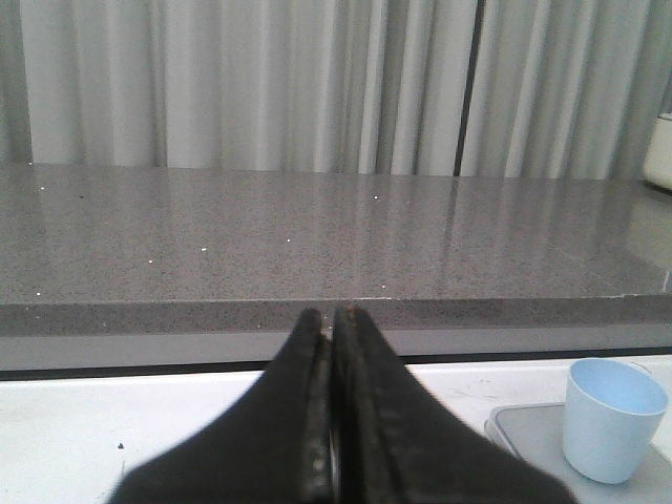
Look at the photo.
- the surface at (575,29) vs the surface at (479,330), which is further away
Answer in a sentence.
- I think the surface at (575,29).
- Check which of the surface at (15,162) and the surface at (573,326) is farther from the camera. Answer in a sentence.
- The surface at (15,162) is the farther one.
- Depth of the surface at (587,264) from the viewer, in centimeters? Answer in a sentence.
- It's about 75.4 cm away.
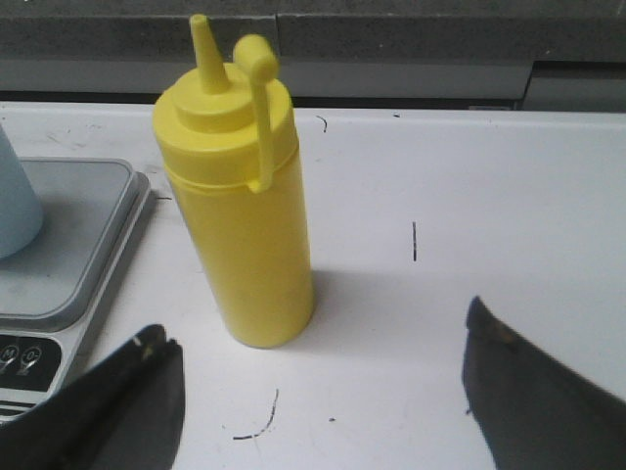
- the surface at (532,365) vs the surface at (308,132), which is further away
Answer in a sentence.
- I think the surface at (308,132).
- Check which of the surface at (320,298) and the surface at (466,84) is farther from the camera. Answer in a sentence.
- The surface at (466,84) is the farther one.
- Depth of the surface at (504,137) from the viewer, in centimeters? Answer in a sentence.
- It's about 42.7 cm away.
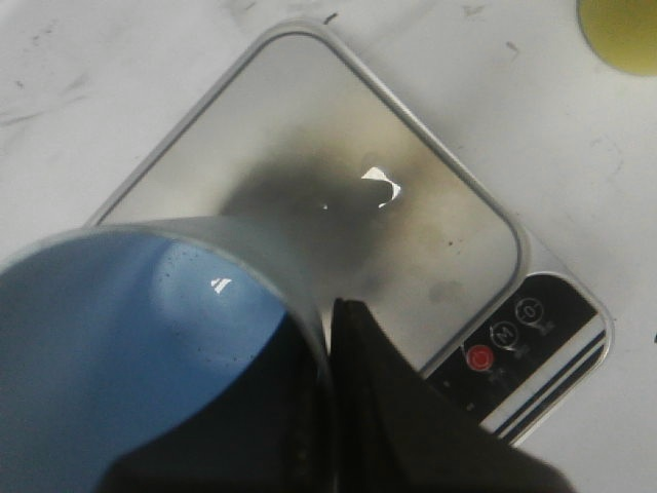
- the surface at (452,200) vs the surface at (29,452), which is further away
Answer in a sentence.
- I think the surface at (452,200).
- Check which of the surface at (302,374) and the surface at (595,72) is farther from the camera. Answer in a sentence.
- The surface at (595,72) is the farther one.
- Depth of the surface at (36,301) from the viewer, in centimeters? Answer in a sentence.
- It's about 13.9 cm away.
